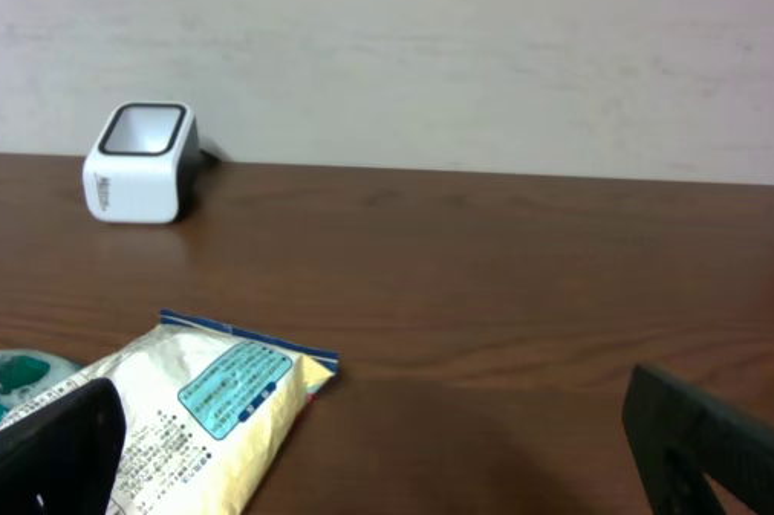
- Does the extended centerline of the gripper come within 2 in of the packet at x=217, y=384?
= No
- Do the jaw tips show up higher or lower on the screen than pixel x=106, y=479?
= Higher
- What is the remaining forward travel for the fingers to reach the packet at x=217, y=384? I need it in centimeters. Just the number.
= 13
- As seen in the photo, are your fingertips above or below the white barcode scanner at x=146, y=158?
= Below
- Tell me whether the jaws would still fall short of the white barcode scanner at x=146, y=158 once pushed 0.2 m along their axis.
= Yes
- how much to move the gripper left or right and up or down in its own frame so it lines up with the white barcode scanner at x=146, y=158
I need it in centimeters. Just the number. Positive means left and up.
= 20, -5
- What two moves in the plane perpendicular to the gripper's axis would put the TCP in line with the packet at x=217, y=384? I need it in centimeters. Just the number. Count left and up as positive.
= 8, -11
